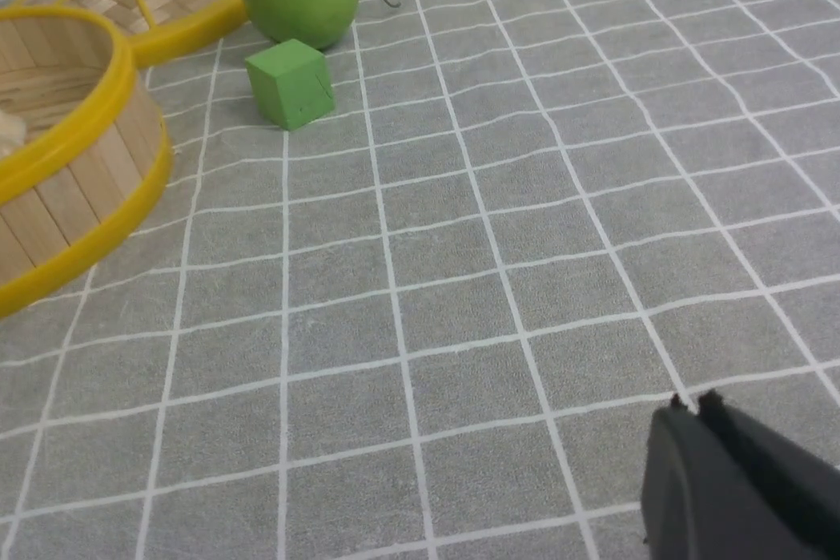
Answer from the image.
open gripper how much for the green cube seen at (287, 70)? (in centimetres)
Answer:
4.6
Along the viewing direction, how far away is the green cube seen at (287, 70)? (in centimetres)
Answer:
41.1
